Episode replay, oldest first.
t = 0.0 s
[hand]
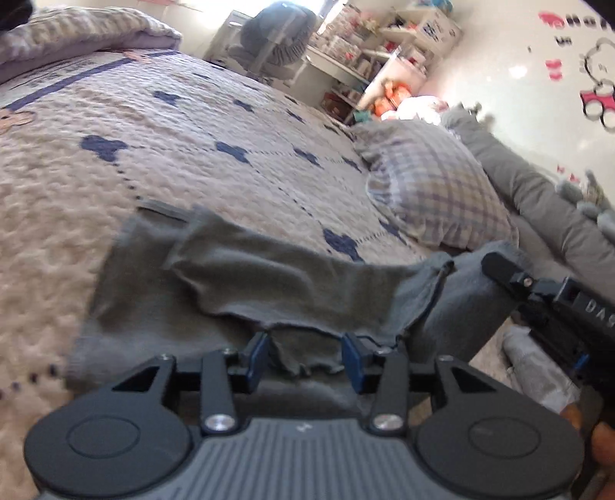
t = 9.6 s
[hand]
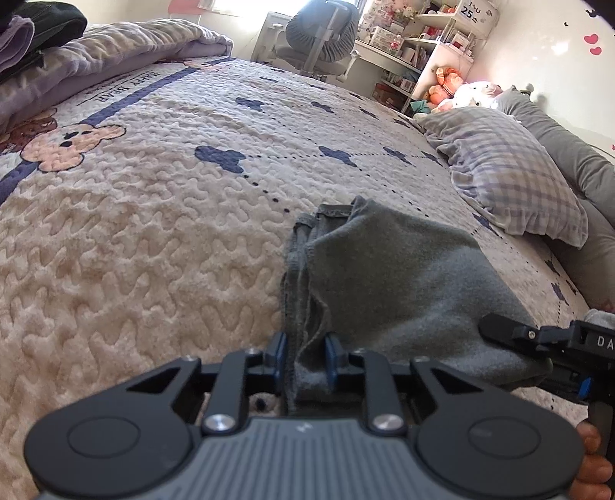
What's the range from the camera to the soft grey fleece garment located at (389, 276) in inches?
Around 7.4 inches
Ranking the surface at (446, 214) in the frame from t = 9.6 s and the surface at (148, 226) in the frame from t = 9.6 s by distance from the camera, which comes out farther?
The surface at (446, 214) in the frame from t = 9.6 s
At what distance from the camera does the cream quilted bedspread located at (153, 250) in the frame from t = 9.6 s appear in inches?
Around 6.7 inches
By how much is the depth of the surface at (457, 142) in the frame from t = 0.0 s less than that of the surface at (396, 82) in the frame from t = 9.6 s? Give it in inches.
42.4 inches
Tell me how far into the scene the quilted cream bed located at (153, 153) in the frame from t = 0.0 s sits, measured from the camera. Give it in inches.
Around 11.2 inches
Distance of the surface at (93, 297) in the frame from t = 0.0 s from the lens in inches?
Around 5.8 inches
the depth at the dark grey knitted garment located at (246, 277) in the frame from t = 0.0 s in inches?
Around 7.7 inches
